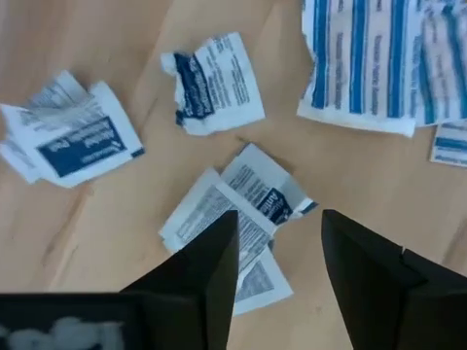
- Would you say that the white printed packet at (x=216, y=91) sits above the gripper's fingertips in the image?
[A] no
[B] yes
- [B] yes
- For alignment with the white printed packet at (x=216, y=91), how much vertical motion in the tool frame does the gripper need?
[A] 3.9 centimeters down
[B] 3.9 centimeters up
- [B] 3.9 centimeters up
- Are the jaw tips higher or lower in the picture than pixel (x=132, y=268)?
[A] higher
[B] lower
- [A] higher
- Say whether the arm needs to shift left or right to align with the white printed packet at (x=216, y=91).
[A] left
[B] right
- [A] left
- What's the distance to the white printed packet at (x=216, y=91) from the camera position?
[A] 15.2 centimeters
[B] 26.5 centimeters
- [A] 15.2 centimeters
